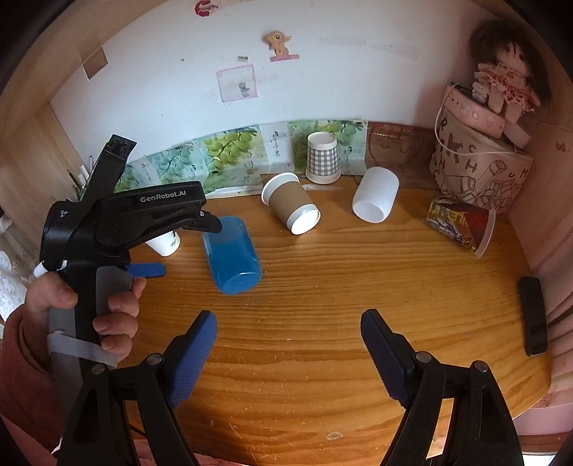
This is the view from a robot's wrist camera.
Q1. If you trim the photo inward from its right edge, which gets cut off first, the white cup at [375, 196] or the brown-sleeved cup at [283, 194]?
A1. the white cup

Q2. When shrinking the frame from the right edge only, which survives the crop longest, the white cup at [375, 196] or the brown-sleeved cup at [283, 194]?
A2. the brown-sleeved cup

